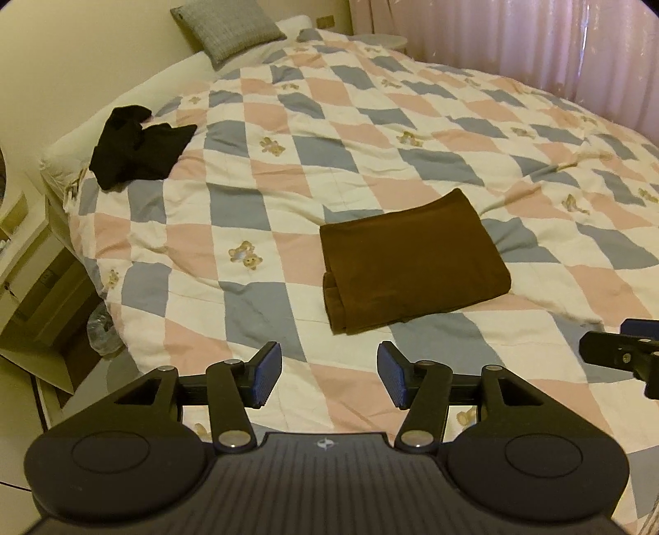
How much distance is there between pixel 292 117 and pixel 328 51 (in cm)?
53.4

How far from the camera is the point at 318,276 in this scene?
50.1 cm

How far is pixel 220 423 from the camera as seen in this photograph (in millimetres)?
67

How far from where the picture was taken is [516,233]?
20.04 inches

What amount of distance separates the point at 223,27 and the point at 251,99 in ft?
1.889

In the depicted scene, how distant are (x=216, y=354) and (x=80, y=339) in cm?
125.9

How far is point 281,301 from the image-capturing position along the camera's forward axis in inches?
18.99

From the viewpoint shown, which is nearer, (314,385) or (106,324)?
(314,385)

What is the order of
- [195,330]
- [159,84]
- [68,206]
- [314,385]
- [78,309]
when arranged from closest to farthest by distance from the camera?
[314,385] → [195,330] → [68,206] → [159,84] → [78,309]

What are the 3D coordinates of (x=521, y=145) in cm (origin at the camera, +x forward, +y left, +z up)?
(64.6, -50.0, 35.8)

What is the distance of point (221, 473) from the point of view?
0.050 m

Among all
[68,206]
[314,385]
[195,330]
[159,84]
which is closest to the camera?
[314,385]

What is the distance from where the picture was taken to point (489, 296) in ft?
1.448

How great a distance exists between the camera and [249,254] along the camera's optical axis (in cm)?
56.3

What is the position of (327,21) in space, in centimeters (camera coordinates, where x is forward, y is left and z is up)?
(151.0, 2.0, 170.7)

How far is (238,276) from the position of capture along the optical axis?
1.762ft

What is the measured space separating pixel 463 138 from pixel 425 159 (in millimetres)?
141

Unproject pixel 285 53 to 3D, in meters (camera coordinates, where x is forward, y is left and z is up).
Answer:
(1.057, 0.194, 0.975)

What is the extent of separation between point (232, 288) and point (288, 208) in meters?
0.205

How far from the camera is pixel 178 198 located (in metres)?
0.658

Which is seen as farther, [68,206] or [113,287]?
[68,206]

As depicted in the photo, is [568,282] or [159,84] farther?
[159,84]

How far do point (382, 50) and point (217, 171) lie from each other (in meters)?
0.975
